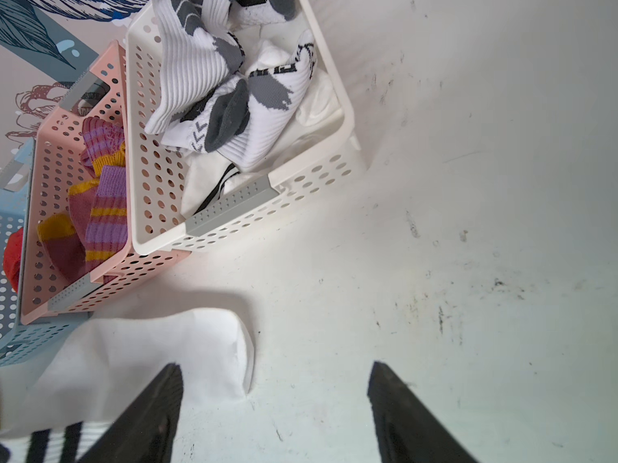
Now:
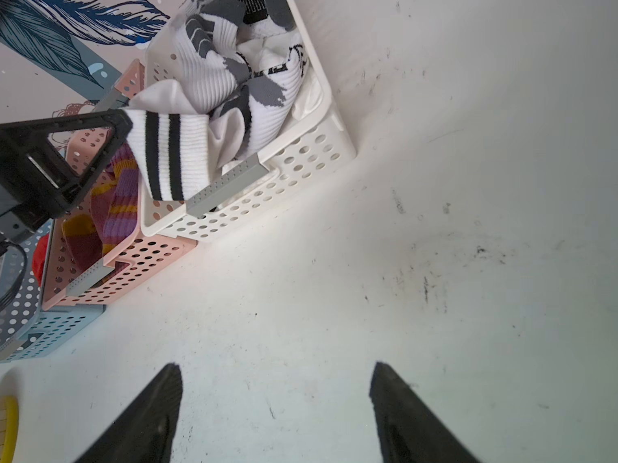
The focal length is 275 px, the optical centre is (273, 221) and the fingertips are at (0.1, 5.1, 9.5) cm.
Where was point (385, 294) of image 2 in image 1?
[397, 322]
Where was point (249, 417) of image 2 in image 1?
[254, 437]
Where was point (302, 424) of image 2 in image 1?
[311, 448]
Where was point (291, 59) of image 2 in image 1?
[301, 59]
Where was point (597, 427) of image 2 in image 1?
out of view
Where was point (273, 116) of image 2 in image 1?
[275, 119]
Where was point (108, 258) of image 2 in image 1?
[96, 274]
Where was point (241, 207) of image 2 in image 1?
[242, 221]
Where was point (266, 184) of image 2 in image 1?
[272, 201]
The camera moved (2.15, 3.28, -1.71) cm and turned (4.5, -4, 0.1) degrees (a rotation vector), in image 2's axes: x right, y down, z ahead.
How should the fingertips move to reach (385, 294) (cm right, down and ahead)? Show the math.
In image 1: (397, 322)
Lens distortion: small
Without the rotation = (397, 322) rotated by (-4.5, 4, -0.1) degrees = (426, 351)
Parallax in y = 351 - 294 = 57 px
Pixels from centre = 351 - 221 = 130 px
Depth = (focal length * move down - pixels from centre * move ahead) / parallax = (275 * 3.28 - 130 * (-1.71)) / 57 = (902 - (-222.3)) / 57 = 1124.3 / 57 = 19.7 cm
Right of the camera ~ 8.0 cm
Down from the camera ~ 4.9 cm
Offset = (right, down, depth) - fingertips = (8.0, 4.9, 19.7) - (0.1, 5.1, 9.5) = (7.9, -0.2, 10.2) cm
Would the fingertips close on that exact spot? no
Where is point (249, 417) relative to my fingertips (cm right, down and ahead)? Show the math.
In image 1: (254, 437)
Lens distortion: small
Without the rotation = (254, 437) rotated by (-4.5, 4, -0.1) degrees = (273, 474)
Parallax in y = 474 - 417 = 57 px
Pixels from centre = 474 - 221 = 253 px
Depth = (focal length * move down - pixels from centre * move ahead) / parallax = (275 * 3.28 - 253 * (-1.71)) / 57 = (902 - (-432.63)) / 57 = 1334.63 / 57 = 23.4 cm
Right of the camera ~ -2.1 cm
Down from the camera ~ 15.6 cm
Offset = (right, down, depth) - fingertips = (-2.1, 15.6, 23.4) - (0.1, 5.1, 9.5) = (-2.2, 10.5, 13.9) cm
Would the fingertips close on that exact spot? no
